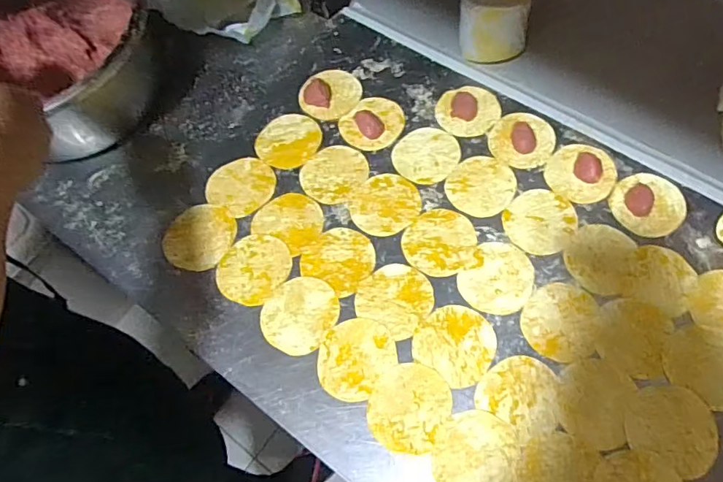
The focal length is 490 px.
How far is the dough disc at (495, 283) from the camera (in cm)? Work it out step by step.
Edges: (456, 278), (534, 278)
Real size ≈ 8.8 cm
Size in pixels = 534 - 456 = 78 px
Depth = focal length · real size / size in pixels = 490 · 8.8 / 78 = 55.3 cm
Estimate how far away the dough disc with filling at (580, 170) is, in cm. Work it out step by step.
Edges: (543, 175), (617, 175)
Real size ≈ 9.0 cm
Size in pixels = 617 - 543 = 74 px
Depth = focal length · real size / size in pixels = 490 · 9.0 / 74 = 59.6 cm
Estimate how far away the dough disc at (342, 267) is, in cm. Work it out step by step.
Edges: (311, 244), (368, 277)
Real size ≈ 7.6 cm
Size in pixels = √((368 - 311)² + (277 - 244)²) = 66 px
Depth = focal length · real size / size in pixels = 490 · 7.6 / 66 = 56.4 cm
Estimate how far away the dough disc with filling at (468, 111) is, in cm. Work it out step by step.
Edges: (434, 111), (501, 111)
Real size ≈ 8.9 cm
Size in pixels = 501 - 434 = 67 px
Depth = focal length · real size / size in pixels = 490 · 8.9 / 67 = 65.1 cm
